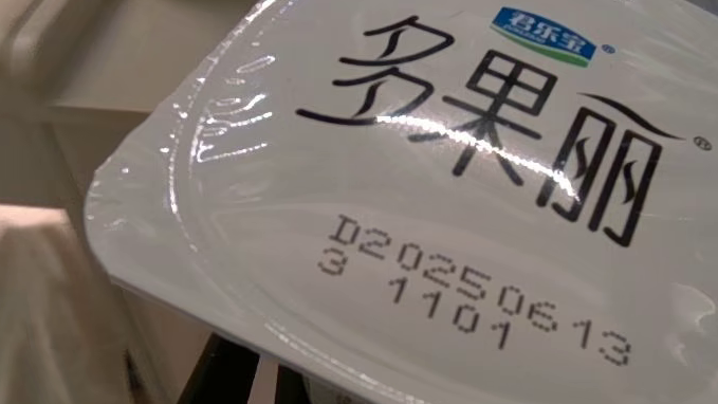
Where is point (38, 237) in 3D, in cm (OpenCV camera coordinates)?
(-32.1, 3.6, 69.5)

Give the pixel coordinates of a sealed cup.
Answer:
[470,214]

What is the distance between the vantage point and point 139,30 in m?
0.436

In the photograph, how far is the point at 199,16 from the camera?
44.6 centimetres

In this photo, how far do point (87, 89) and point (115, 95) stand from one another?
18 mm

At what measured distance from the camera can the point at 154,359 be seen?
61.6 centimetres

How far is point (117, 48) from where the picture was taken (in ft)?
1.391

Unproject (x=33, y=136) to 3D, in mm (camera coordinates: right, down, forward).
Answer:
(-195, -39, 420)

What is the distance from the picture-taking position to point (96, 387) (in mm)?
751

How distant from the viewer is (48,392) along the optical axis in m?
0.743

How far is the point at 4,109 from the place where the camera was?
399 mm

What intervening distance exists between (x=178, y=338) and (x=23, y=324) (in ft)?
0.753

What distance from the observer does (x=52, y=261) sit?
700 mm
